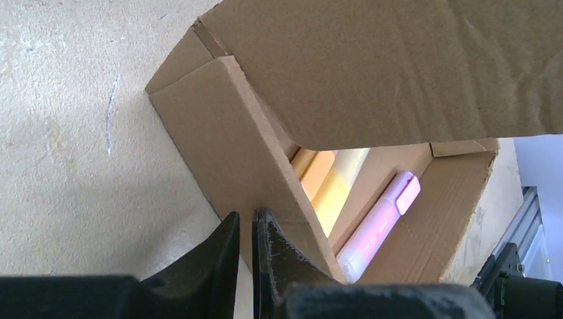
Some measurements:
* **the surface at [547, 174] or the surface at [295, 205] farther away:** the surface at [547, 174]
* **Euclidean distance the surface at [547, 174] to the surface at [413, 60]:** 698 mm
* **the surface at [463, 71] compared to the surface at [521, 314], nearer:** the surface at [463, 71]
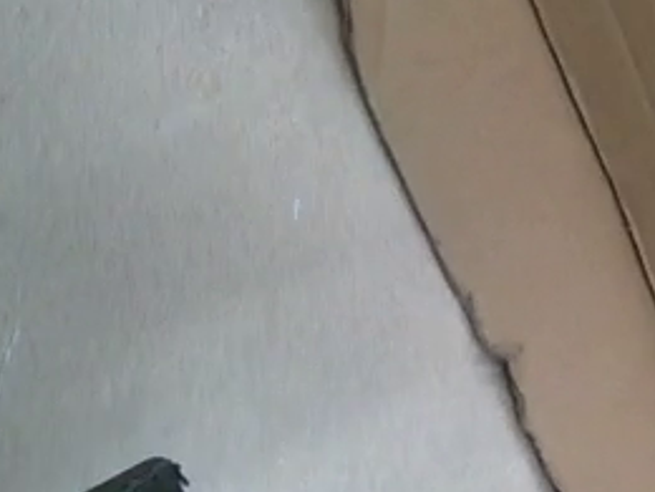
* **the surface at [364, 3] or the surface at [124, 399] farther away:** the surface at [364, 3]
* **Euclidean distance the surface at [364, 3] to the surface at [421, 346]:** 67 mm
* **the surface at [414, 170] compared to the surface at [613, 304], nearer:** the surface at [414, 170]
